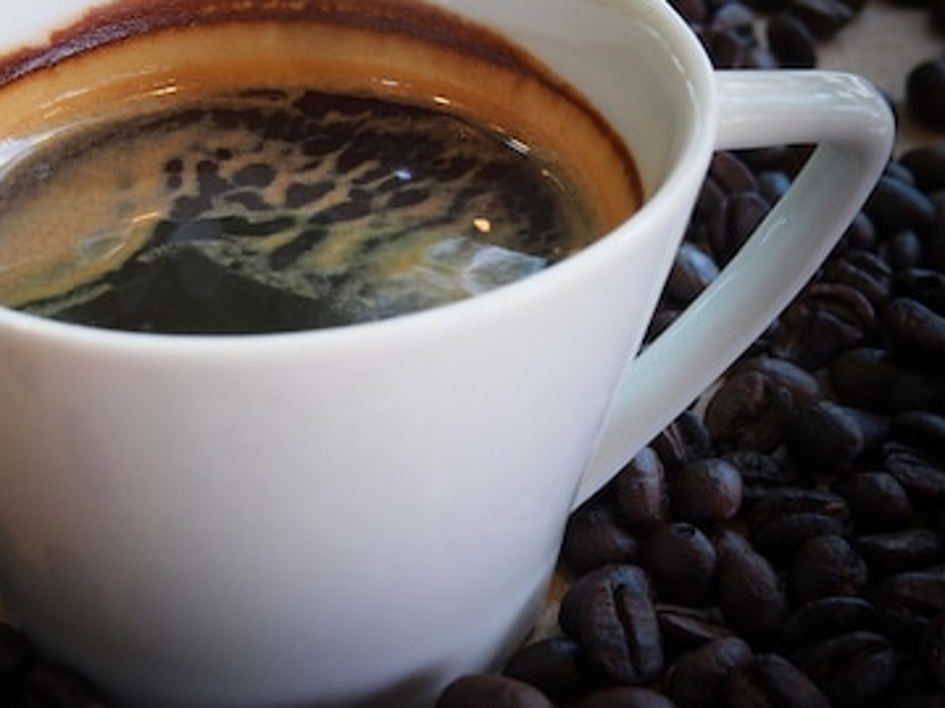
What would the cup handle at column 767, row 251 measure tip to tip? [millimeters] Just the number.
49

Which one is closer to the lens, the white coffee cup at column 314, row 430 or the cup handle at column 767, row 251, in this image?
white coffee cup

